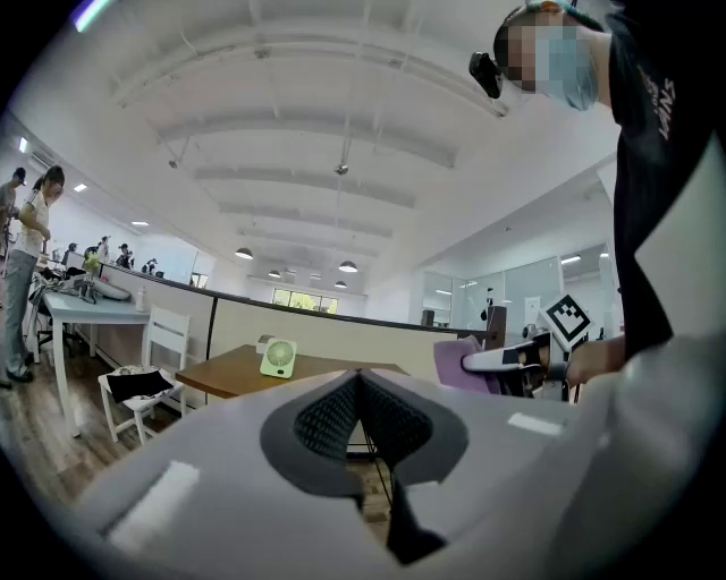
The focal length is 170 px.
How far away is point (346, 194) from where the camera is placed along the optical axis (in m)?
3.615

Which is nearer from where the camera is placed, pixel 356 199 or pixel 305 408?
pixel 305 408

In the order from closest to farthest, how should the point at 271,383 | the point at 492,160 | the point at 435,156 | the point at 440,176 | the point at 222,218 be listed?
the point at 271,383 < the point at 492,160 < the point at 435,156 < the point at 440,176 < the point at 222,218

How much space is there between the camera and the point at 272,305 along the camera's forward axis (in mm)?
1039

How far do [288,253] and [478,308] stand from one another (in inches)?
249.20

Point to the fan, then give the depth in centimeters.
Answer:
(279, 357), 65.4 centimeters

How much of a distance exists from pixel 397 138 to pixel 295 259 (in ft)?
17.267

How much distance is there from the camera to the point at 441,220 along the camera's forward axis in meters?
2.736

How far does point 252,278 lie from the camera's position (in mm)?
5669

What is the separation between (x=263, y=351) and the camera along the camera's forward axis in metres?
0.852

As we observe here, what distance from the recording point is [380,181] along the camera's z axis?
3249mm

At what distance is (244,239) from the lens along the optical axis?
535.7 cm

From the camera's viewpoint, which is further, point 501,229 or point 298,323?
point 501,229

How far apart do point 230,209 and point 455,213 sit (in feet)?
18.105

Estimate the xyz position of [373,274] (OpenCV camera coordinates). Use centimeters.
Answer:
(50.5, -44.8, 629.9)

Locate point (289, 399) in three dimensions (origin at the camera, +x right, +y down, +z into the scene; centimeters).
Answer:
(-3.2, 5.1, 6.6)

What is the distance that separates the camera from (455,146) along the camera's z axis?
2077mm

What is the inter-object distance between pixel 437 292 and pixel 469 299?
2.956ft
